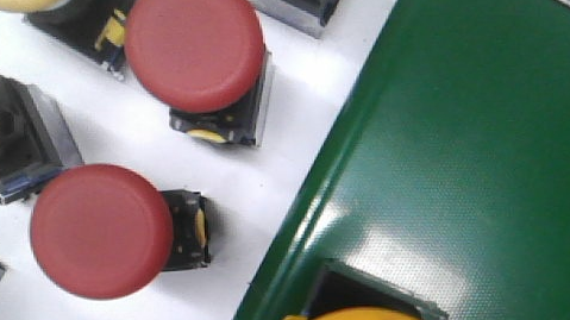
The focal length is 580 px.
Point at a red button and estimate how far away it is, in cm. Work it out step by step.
Location: (102, 223)
Endpoints: (101, 164), (101, 297)
Apparent span = 297 − 164 = 133 px
True span ≈ 3.7 cm
Distance from the camera = focal length × true span / apparent span = 580 × 3.7 / 133 = 16.1 cm
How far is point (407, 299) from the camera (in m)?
0.15
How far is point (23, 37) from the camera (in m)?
0.23
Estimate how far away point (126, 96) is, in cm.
23.4
